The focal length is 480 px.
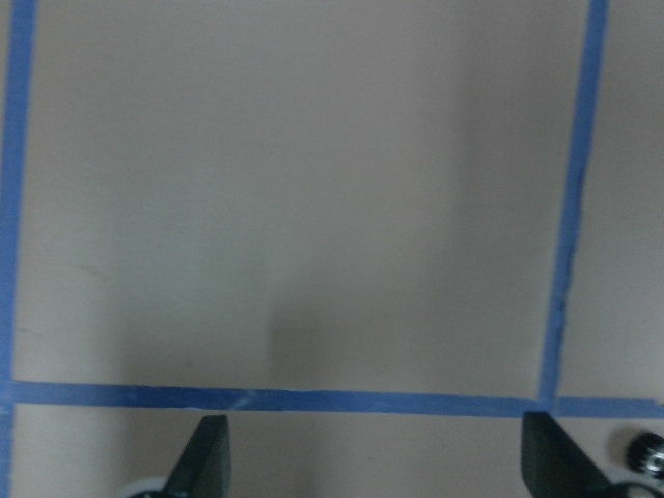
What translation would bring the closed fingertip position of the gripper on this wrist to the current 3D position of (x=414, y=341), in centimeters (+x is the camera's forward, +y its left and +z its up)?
(6.0, -2.4, 1.6)

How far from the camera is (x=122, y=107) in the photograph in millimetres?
205

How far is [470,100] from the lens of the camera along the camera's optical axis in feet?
0.71

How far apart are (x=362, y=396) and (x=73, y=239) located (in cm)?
14.5

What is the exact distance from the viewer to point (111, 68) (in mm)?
204

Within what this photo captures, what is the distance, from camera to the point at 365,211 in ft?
0.70

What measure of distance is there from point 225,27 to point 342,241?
0.10 metres

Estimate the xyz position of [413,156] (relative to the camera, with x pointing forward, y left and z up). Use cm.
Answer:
(21.5, -3.5, 4.2)

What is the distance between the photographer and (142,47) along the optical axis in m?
0.20

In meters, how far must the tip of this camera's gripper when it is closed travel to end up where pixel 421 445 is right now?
0.08

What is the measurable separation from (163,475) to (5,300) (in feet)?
0.34

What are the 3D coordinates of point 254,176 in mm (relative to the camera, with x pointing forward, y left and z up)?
(211, 35, 32)

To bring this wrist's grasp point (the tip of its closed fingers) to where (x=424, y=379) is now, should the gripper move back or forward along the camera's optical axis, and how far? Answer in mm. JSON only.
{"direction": "forward", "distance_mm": 61}

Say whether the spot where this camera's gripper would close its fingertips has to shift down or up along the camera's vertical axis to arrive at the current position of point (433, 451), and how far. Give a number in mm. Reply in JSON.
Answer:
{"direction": "down", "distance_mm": 36}

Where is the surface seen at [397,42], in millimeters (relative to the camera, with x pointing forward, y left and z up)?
(212, -28, 92)

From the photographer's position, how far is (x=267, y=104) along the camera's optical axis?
209mm

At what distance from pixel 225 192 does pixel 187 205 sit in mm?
18

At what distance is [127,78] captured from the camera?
0.20 m

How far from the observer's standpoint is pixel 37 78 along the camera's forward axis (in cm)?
20.2

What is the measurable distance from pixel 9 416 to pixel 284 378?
12.0cm

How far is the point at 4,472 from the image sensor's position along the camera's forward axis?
0.689 feet

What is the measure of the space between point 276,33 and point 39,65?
0.10 metres
